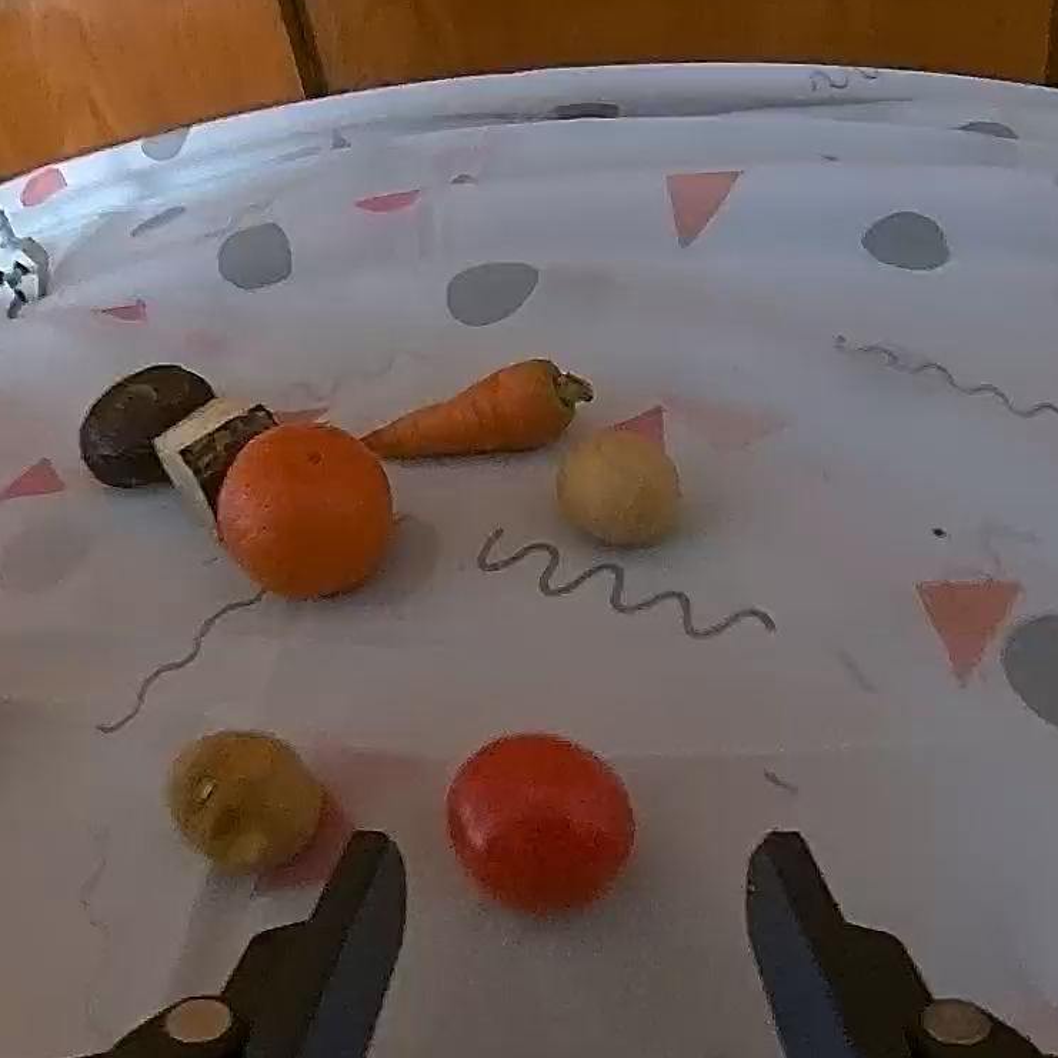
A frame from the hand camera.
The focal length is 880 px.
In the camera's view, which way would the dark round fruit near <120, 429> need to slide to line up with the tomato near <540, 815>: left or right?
right

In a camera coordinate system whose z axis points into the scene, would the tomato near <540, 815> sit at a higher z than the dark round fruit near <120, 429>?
no

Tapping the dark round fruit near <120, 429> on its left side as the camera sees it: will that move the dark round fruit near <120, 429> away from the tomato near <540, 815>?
no

